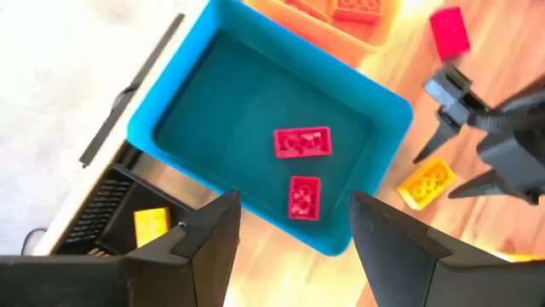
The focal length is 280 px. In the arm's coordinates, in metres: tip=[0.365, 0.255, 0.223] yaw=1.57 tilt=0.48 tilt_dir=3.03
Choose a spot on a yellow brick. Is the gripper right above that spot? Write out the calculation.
Yellow brick: at (152, 226)
Where the gripper would land: (272, 195)
Error right in the picture ≈ -0.134 m
Error up in the picture ≈ -0.034 m
Picture right, in the arm's axes = (cos(yaw), sin(yaw)) = (cos(1.57), sin(1.57)) = (0.001, 1.000)
Picture up, in the arm's axes = (-sin(yaw), cos(yaw)) = (-1.000, 0.001)
Move = error right · picture right + error up · picture up = -0.134 · (0.001, 1.000) + (-0.034) · (-1.000, 0.001) = (0.034, -0.134) m
Goal = tip + move = (0.365, 0.255) + (0.034, -0.134) = (0.399, 0.121) m
Length of the move = √(0.034² + (-0.134)²) = 0.138 m
Lined up (within 0.02 m)? 0.138 ≥ 0.02, so no
